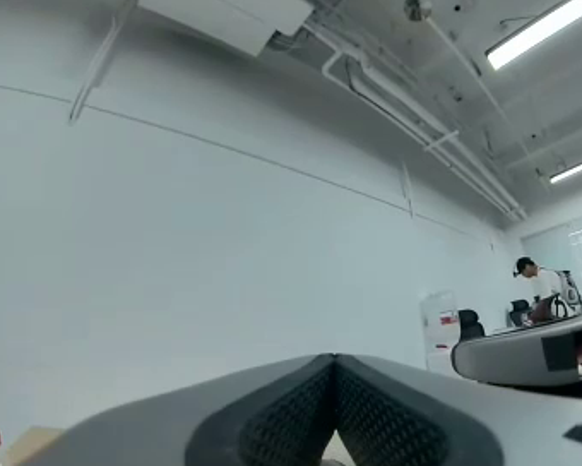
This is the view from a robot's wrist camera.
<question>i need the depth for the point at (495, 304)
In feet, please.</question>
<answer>10.0 feet</answer>
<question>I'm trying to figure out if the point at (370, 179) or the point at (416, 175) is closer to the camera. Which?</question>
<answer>the point at (370, 179)</answer>
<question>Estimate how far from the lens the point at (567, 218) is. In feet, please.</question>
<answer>10.8 feet</answer>
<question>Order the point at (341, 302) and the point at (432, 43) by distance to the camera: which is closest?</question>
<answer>the point at (341, 302)</answer>
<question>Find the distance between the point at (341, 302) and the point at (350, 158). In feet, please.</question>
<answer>4.2 feet</answer>
